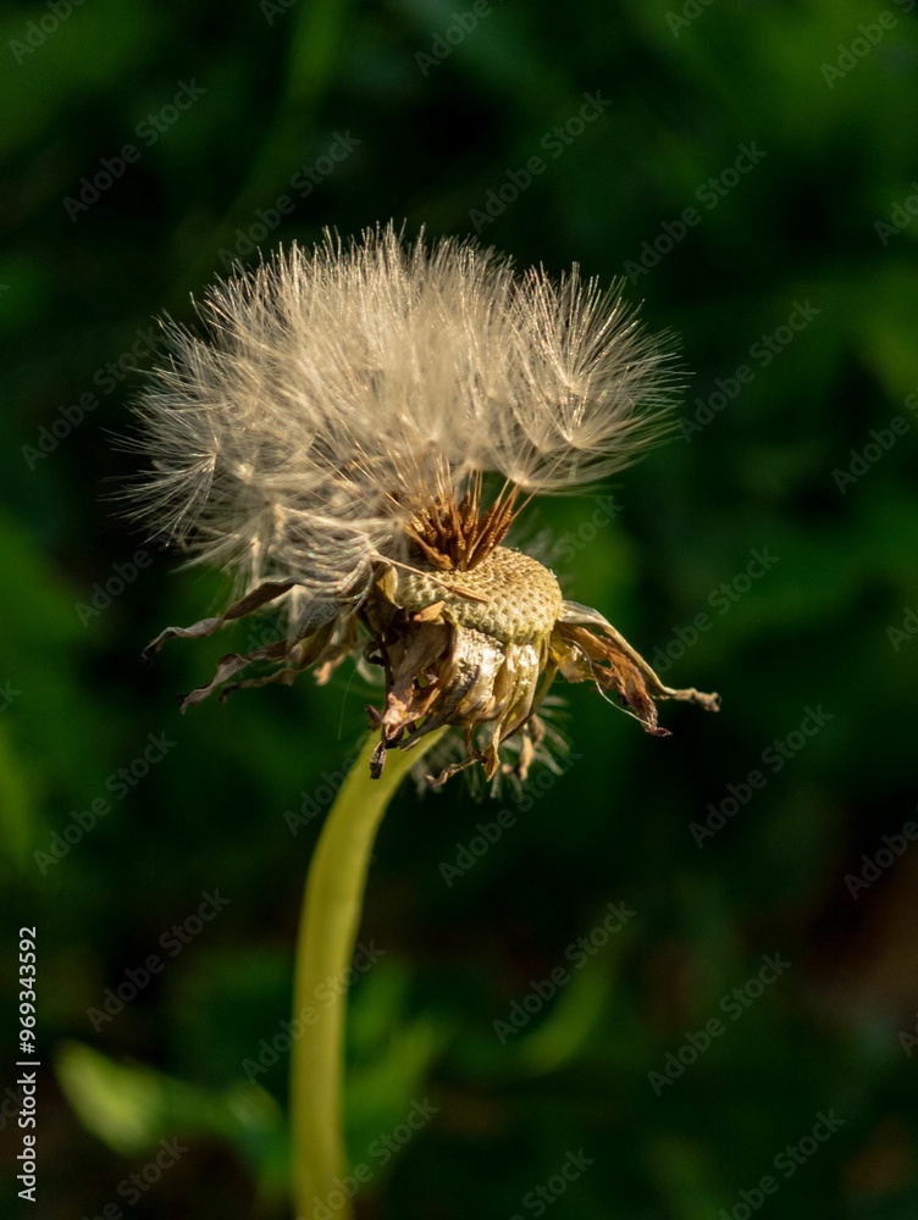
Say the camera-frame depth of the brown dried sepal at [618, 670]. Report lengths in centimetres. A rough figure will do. 14 cm or so.
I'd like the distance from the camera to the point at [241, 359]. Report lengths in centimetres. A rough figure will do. 14 cm, roughly.
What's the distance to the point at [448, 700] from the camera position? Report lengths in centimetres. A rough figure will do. The point at [448, 700] sits about 13 cm away.
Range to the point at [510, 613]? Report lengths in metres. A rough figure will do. It's roughly 0.13 m from the lens.
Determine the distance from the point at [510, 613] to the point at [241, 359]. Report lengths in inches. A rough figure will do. Looks like 1 in.
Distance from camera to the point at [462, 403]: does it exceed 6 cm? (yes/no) yes
